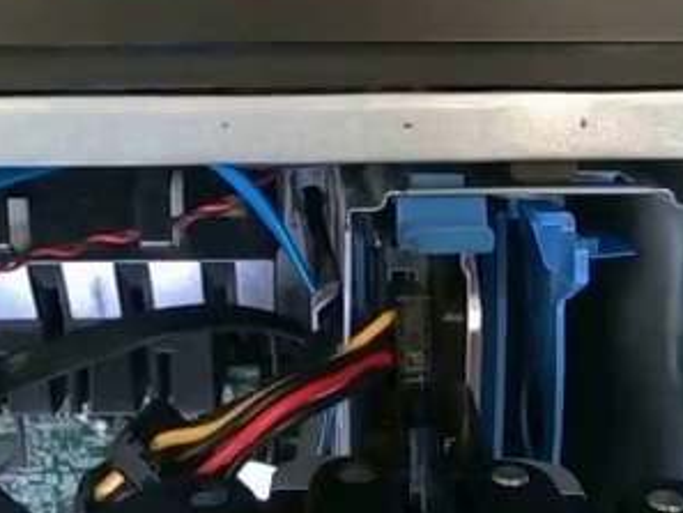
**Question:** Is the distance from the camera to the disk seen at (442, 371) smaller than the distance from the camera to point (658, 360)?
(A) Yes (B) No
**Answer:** (A) Yes

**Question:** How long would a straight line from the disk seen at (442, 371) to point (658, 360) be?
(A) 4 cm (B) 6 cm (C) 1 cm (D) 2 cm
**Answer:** (B) 6 cm

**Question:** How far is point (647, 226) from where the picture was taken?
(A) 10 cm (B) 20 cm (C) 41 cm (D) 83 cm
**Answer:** (B) 20 cm

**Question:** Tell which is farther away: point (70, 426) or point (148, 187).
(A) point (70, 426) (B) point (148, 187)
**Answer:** (A) point (70, 426)

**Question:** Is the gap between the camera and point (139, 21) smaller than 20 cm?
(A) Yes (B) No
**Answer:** (A) Yes

